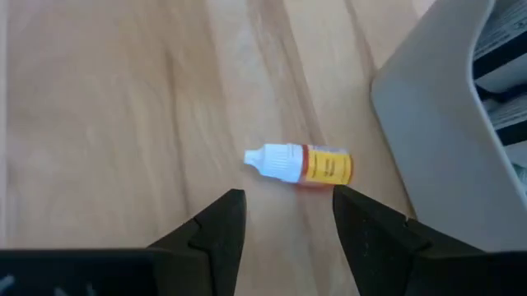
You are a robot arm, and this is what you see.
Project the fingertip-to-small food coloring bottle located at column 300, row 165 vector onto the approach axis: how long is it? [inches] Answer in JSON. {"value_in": 0.5}
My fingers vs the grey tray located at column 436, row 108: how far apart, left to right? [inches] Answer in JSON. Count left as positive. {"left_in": -2.3}
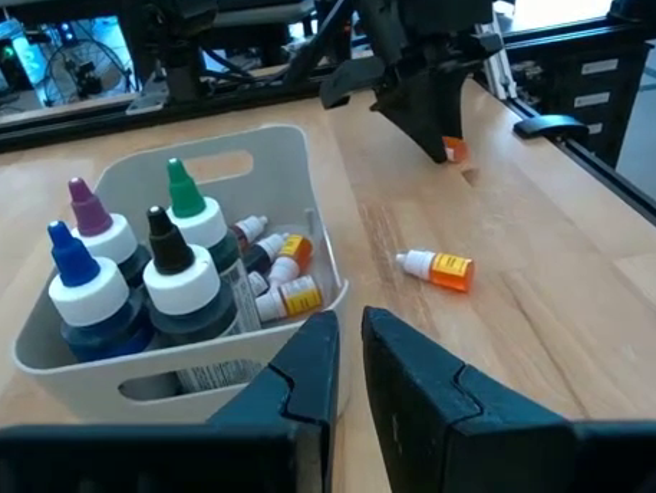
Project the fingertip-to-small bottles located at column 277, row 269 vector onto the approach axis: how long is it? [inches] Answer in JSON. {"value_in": 6.9}
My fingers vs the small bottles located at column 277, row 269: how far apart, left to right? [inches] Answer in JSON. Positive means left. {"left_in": 1.0}
